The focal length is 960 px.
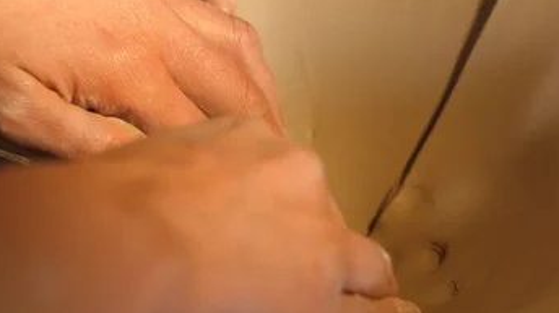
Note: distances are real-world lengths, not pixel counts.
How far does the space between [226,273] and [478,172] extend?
0.34 m

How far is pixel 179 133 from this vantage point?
41 centimetres

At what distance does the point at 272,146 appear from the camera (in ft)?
1.35

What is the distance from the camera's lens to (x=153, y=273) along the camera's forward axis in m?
0.32

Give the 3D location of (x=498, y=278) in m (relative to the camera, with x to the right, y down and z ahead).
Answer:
(0.13, 0.07, 0.54)

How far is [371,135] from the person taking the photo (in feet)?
2.33

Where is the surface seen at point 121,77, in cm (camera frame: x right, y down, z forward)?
(-9, -4, 54)

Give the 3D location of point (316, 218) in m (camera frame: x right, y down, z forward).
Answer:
(0.02, 0.03, 0.40)

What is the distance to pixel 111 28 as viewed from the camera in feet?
1.79

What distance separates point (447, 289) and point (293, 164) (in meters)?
0.21

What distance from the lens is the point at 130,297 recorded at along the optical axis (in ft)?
1.03

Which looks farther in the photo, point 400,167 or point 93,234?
point 400,167

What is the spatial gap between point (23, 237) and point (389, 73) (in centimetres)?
44

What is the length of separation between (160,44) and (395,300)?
0.20 meters

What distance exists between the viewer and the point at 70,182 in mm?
326

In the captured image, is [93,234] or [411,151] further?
[411,151]

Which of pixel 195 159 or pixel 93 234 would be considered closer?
pixel 93 234

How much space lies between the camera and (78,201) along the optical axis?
321mm

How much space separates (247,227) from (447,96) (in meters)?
0.36

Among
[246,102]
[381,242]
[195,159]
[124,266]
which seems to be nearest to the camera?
[124,266]

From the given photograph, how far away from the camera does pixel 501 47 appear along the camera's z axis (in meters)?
0.65

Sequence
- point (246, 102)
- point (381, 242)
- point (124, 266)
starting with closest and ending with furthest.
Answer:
point (124, 266) < point (246, 102) < point (381, 242)
